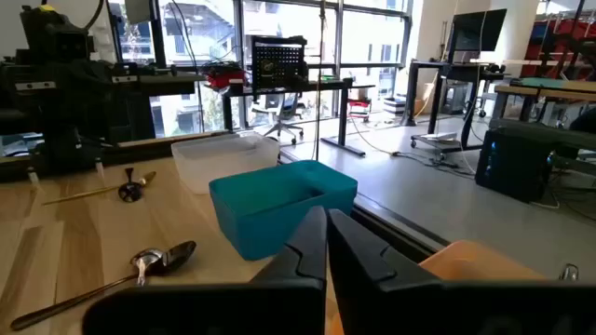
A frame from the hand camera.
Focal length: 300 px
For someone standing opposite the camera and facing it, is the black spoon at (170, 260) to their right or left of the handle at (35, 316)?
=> left
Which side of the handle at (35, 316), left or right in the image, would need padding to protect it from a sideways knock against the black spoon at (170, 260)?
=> right
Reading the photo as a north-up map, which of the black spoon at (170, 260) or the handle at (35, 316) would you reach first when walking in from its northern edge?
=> the black spoon
